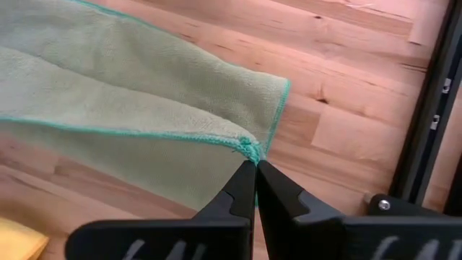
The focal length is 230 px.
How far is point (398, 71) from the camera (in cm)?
24.1
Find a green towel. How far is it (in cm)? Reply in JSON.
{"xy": [119, 97], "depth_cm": 25.9}
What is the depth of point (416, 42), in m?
0.241
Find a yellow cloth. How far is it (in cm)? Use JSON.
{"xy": [23, 242], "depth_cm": 22.9}
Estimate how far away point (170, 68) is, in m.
0.256
